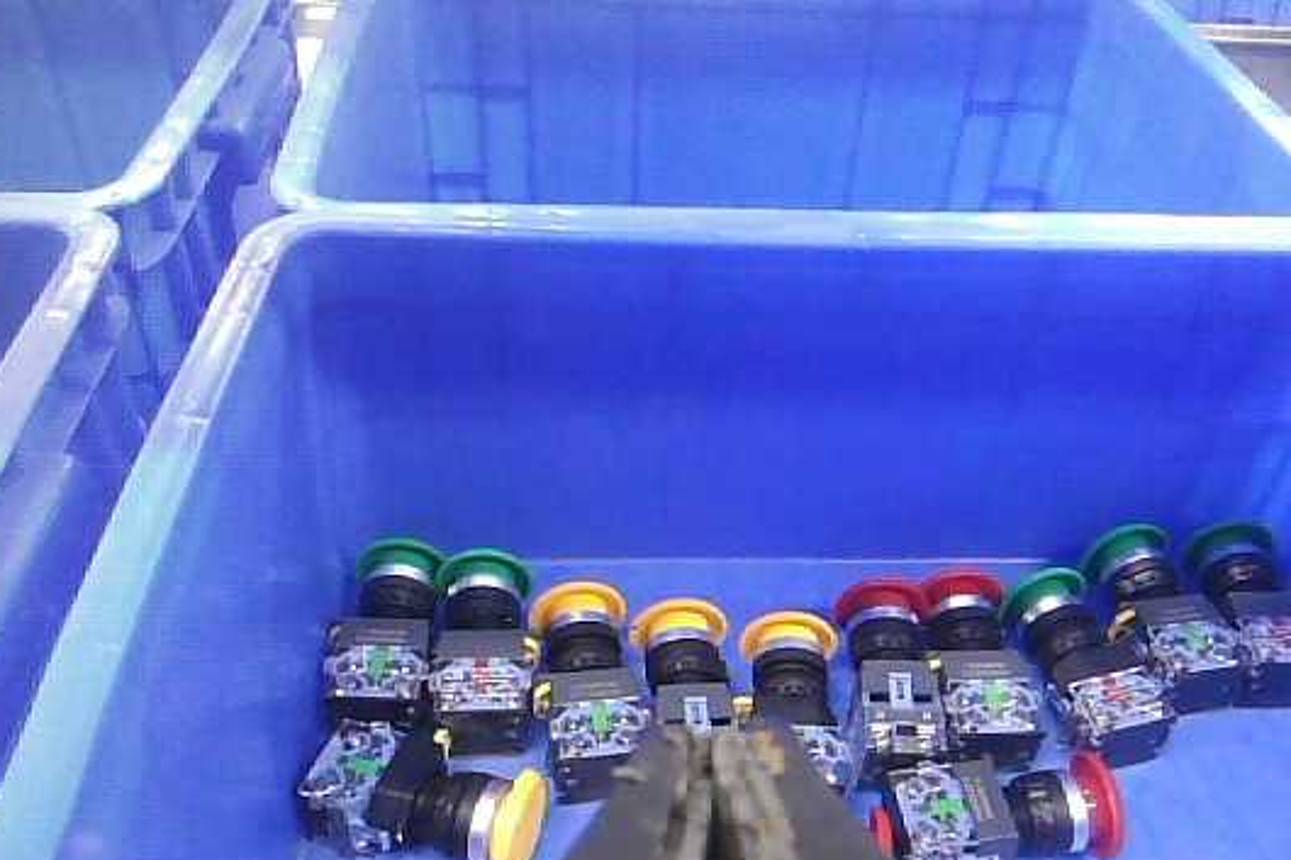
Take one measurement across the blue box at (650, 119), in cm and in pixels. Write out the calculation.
True size ~ 42.7 cm
Endpoints: (295, 119), (1287, 119)
Size in the image = 1287 - 295 = 992 px
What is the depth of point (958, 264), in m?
0.435
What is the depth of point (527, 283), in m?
0.427
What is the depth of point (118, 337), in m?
0.402
